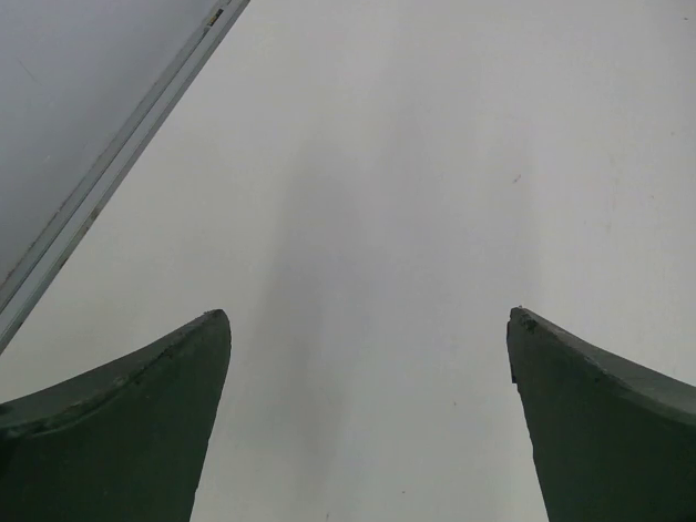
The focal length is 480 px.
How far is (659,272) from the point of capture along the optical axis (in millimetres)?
253

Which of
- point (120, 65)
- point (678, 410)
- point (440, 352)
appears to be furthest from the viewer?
point (120, 65)

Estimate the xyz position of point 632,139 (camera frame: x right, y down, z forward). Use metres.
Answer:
(0.192, -0.082, 0.310)

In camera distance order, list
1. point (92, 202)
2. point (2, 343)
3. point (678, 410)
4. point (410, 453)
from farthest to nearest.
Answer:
point (92, 202), point (2, 343), point (410, 453), point (678, 410)

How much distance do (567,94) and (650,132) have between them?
6.2 centimetres

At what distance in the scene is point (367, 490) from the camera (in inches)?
7.97

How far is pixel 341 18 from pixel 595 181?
249 millimetres

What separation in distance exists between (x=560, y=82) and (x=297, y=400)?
0.29m

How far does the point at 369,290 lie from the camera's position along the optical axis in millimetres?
256

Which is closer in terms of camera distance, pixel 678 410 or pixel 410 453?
pixel 678 410

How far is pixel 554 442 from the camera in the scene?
11.0cm

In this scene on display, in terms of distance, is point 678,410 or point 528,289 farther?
point 528,289

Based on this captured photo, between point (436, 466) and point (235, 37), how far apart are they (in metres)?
0.36

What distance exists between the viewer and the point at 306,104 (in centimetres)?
34.3

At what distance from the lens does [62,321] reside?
255 mm

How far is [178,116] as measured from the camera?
13.46 inches

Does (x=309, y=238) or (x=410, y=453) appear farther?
(x=309, y=238)

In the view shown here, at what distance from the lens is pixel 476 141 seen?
31.4 cm

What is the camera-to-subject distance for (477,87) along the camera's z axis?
346 millimetres

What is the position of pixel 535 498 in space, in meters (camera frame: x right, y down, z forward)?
(0.080, 0.101, 0.197)

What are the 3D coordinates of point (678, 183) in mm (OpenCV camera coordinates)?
(209, -49, 288)

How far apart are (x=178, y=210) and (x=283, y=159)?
7.3 cm

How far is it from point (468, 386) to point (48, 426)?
0.19 meters
